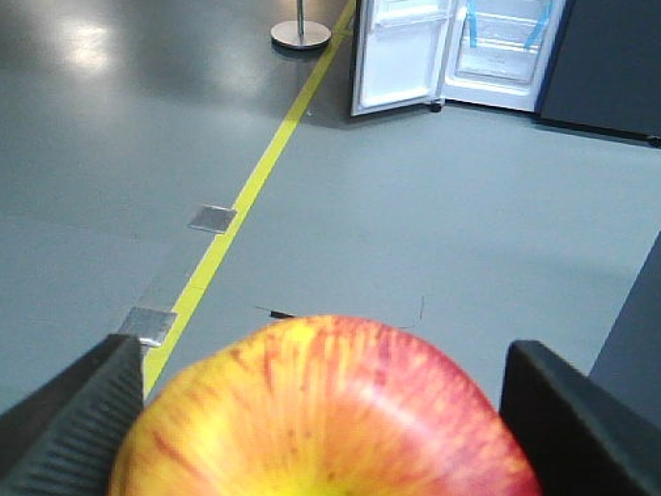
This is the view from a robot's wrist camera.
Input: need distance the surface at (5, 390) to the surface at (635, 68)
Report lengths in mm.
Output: 2154
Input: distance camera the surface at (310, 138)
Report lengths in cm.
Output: 232.3
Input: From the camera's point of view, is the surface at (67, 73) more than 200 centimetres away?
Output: Yep
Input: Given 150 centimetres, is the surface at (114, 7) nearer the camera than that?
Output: Nope
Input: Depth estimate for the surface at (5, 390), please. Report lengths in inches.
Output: 57.9
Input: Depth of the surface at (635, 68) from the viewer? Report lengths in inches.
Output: 87.9
